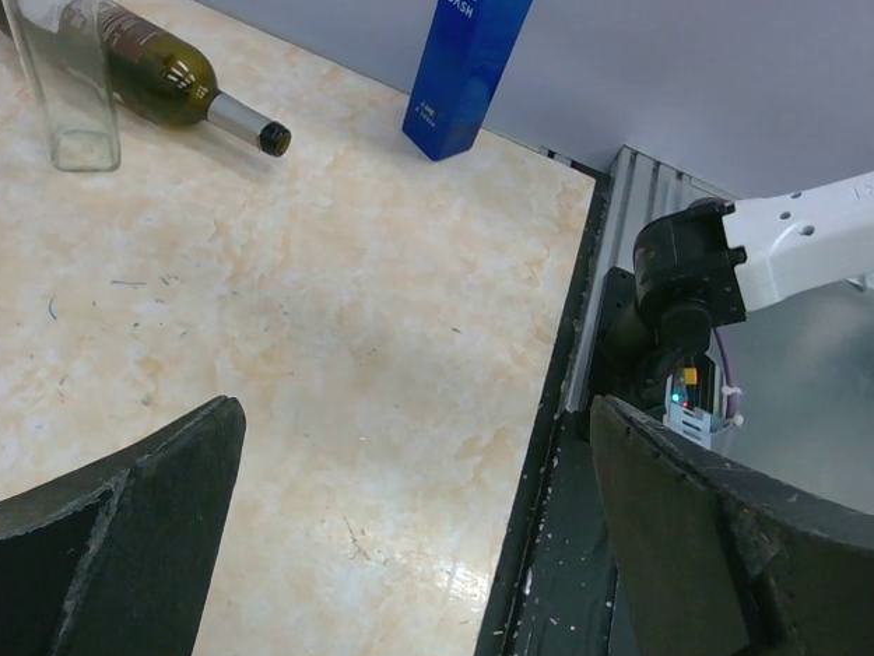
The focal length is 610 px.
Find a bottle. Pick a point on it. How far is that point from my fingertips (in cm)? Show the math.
Where the fingertips would meet: pixel (413, 413), depth ≈ 14.9 cm
Bottle: pixel (162, 79), depth ≈ 51.6 cm
Forward = object depth - fingertip depth = 51.6 - 14.9 = 36.7 cm
Right of the fingertips ≈ -21.6 cm
Down from the fingertips ≈ -23.9 cm
Straight-line distance = √(forward² + right² + down²) = √(36.7² + (-21.6)² + (-23.9)²) = 48.8 cm
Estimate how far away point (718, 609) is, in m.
0.087
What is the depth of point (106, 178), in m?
0.512
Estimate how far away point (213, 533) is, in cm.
12.8
